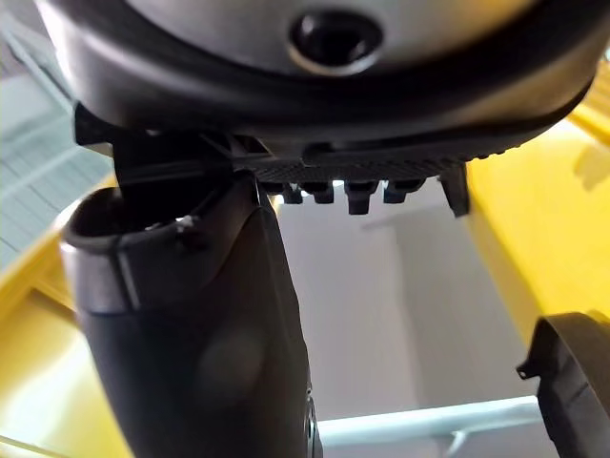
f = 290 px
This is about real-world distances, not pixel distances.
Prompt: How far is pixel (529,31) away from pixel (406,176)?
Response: A string stretched from pixel (529,31) to pixel (406,176) would measure 4.0 centimeters.

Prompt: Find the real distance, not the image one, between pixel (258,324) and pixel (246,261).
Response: From pixel (258,324) to pixel (246,261) it is 1.5 centimeters.

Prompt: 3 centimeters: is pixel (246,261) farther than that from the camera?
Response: Yes.

